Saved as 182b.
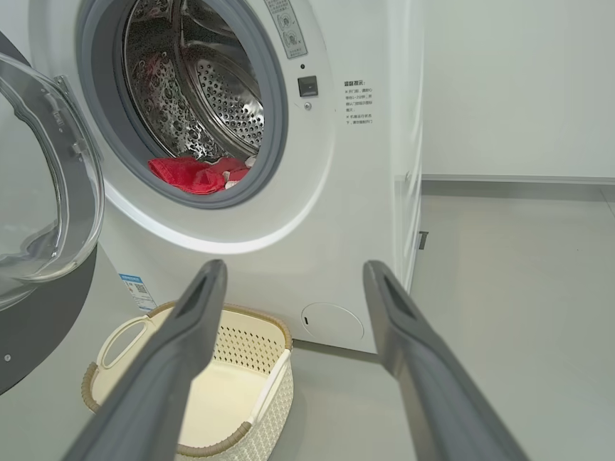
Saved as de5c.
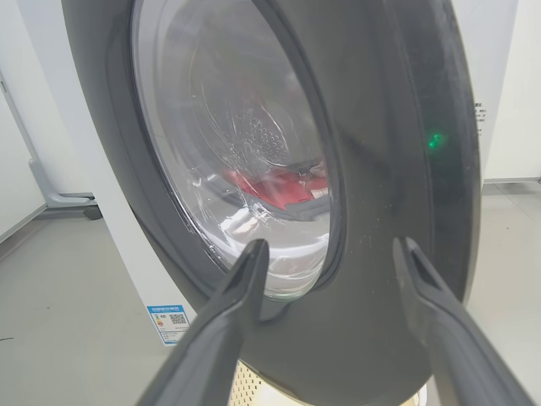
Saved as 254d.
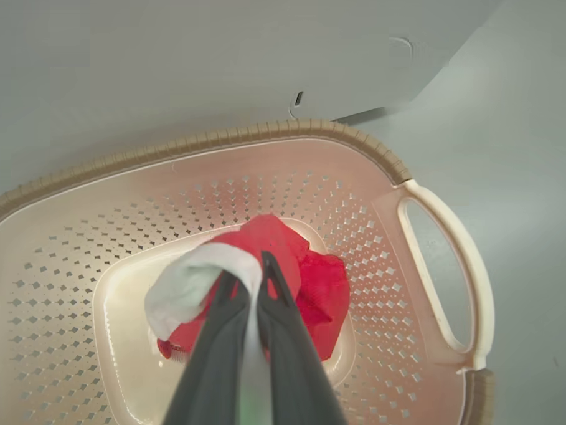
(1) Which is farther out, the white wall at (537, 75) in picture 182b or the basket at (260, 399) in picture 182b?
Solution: the white wall
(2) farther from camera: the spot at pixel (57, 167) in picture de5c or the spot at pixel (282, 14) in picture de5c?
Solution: the spot at pixel (57, 167) in picture de5c
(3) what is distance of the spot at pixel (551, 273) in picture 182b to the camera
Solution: 70.7 centimeters
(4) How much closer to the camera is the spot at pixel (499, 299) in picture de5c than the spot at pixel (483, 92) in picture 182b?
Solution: 19.4 centimeters
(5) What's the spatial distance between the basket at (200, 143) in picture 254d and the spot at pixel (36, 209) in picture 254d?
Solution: 10.1 centimeters
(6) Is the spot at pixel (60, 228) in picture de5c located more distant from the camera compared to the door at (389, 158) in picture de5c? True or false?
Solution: true
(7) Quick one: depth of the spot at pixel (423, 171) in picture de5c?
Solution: 9.7 centimeters
